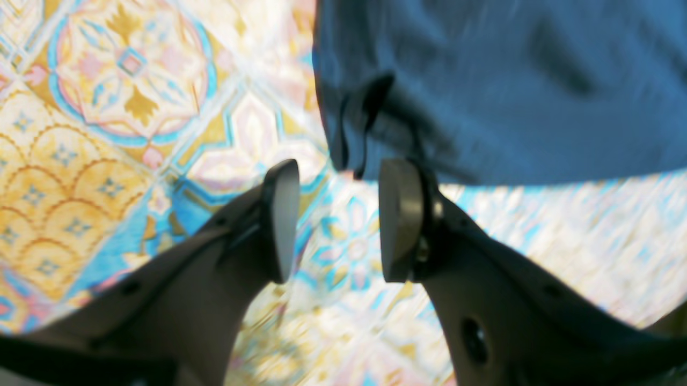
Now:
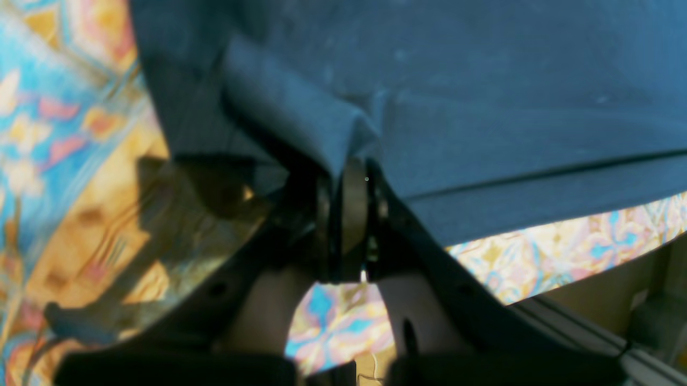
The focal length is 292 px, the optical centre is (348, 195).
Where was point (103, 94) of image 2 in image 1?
hidden
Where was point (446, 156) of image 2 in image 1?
hidden
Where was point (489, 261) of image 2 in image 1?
hidden
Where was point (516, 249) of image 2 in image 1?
hidden
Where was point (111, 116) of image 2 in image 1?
hidden
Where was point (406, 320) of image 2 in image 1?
on the gripper
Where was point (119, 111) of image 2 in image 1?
hidden
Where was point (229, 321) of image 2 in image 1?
on the gripper
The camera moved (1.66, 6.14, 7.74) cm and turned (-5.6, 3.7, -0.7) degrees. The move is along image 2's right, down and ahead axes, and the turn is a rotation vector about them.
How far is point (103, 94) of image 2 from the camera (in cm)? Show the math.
Match in image 1: hidden, so can't triangulate
Depth ≈ 11.1 cm
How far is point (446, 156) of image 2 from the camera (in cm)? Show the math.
Match in image 1: hidden, so can't triangulate
Depth ≈ 16.0 cm
